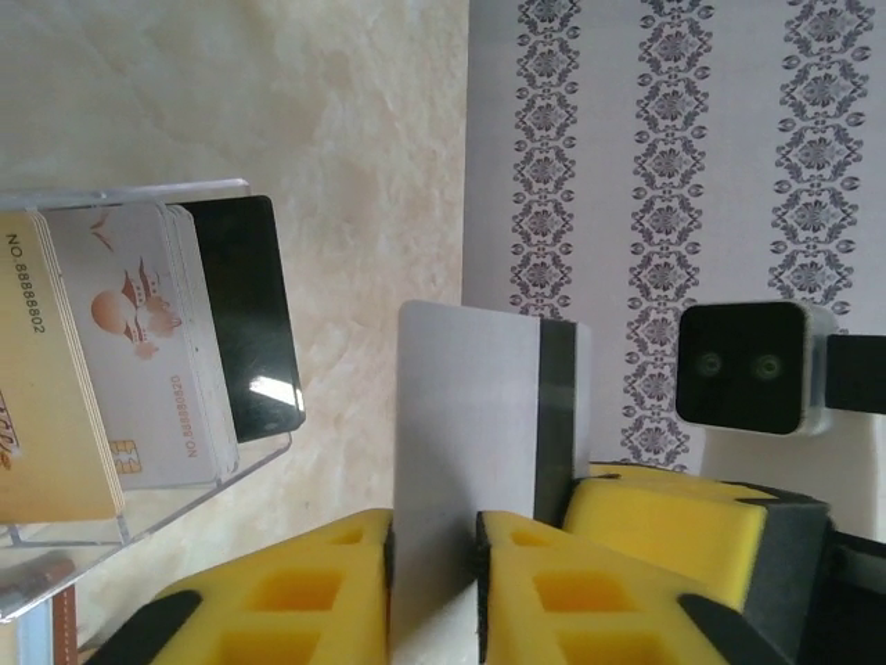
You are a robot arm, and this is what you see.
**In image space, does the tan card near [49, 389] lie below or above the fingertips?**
Above

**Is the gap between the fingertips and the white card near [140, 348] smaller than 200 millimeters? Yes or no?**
Yes

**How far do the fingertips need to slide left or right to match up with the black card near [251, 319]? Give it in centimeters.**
Left by 6.4 centimeters

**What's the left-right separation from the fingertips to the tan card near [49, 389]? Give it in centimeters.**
Left by 10.2 centimeters

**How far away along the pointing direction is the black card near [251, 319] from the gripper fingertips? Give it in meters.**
Approximately 0.101 meters

